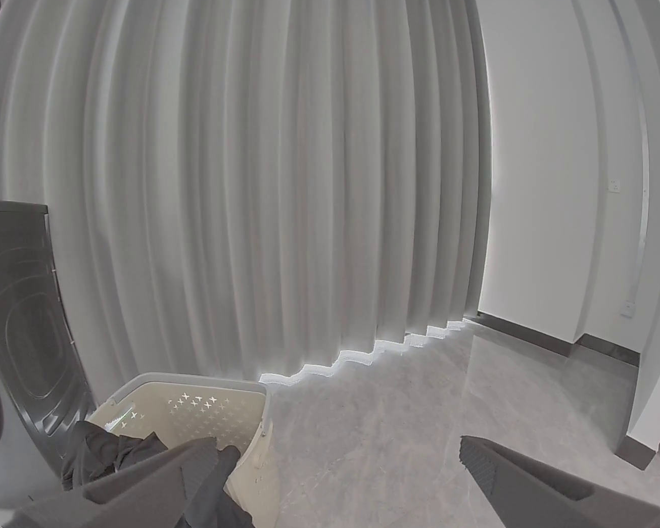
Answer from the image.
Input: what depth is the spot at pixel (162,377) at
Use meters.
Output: Approximately 0.555 m
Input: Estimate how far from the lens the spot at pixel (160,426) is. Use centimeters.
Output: Approximately 54.5 cm
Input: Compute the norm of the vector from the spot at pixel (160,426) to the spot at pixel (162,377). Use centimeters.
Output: Approximately 14.7 cm
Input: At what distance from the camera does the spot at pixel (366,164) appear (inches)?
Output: Approximately 46.1 in
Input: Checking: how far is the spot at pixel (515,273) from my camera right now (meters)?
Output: Approximately 1.511 m
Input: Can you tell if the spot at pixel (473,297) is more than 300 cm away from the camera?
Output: No
